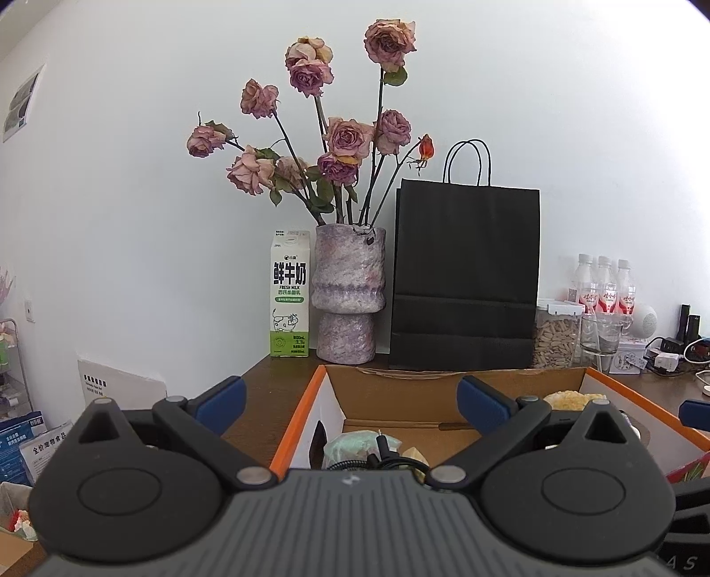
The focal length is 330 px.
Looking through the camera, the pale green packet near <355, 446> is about 8.7 in away.
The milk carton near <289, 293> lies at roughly 23.3 in from the camera.
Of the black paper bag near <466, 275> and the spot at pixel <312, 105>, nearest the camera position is the black paper bag near <466, 275>.
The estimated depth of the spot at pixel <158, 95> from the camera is 26.6 in.
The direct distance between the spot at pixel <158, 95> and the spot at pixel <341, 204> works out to 26.7 in.
